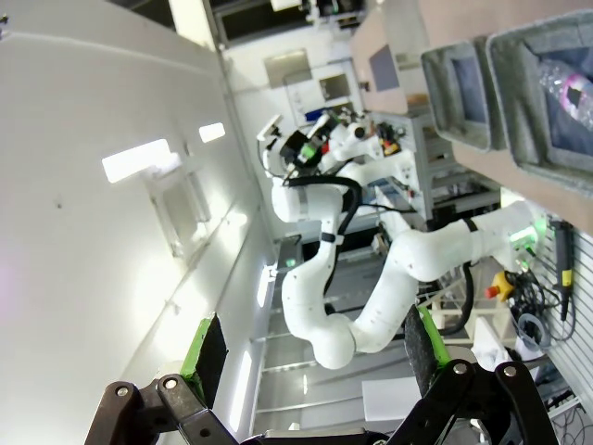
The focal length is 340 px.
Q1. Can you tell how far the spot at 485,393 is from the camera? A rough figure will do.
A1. It's 9cm away.

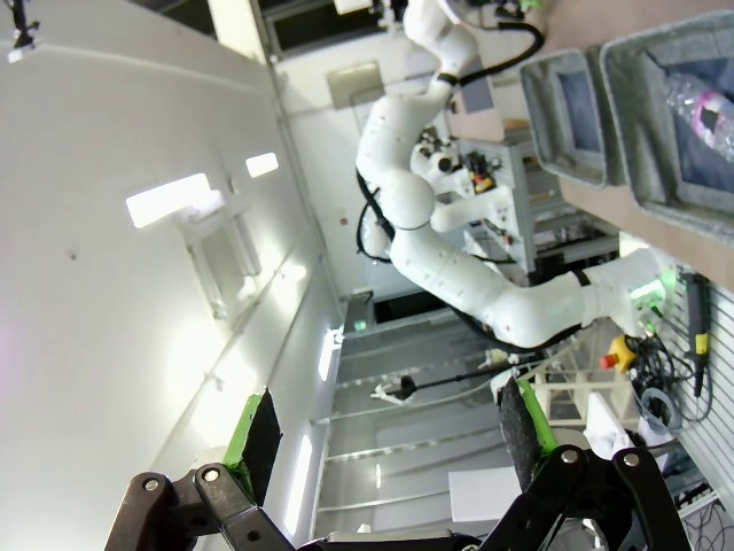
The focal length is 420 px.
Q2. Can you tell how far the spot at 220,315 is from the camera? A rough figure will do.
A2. It's 277cm away.

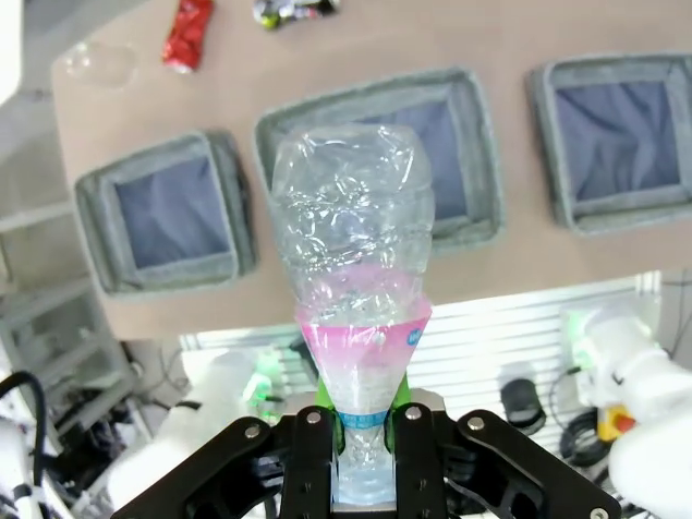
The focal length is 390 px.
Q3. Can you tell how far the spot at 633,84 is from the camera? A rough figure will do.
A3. It's 43cm away.

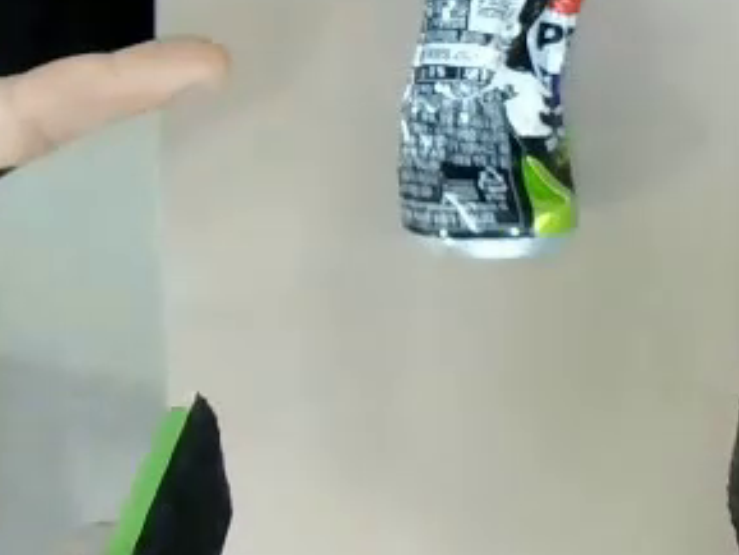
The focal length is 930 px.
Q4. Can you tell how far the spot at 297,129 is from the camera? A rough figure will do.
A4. It's 31cm away.

